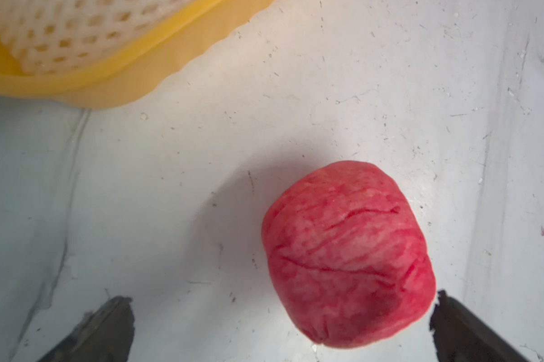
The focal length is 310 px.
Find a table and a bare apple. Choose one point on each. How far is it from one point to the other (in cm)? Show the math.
Table: at (471, 63), depth ≈ 21.2 cm
Bare apple: at (347, 255), depth ≈ 11.0 cm
Difference in the image plane ≈ 13.9 cm
Depth difference = 21.2 - 11.0 = 10.2 cm
Total distance = √(difference in the image plane² + depth difference²) = √(13.9² + 10.2²) = 17.2 cm
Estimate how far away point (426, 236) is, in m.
0.19
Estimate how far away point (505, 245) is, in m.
0.20
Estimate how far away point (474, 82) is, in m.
0.21
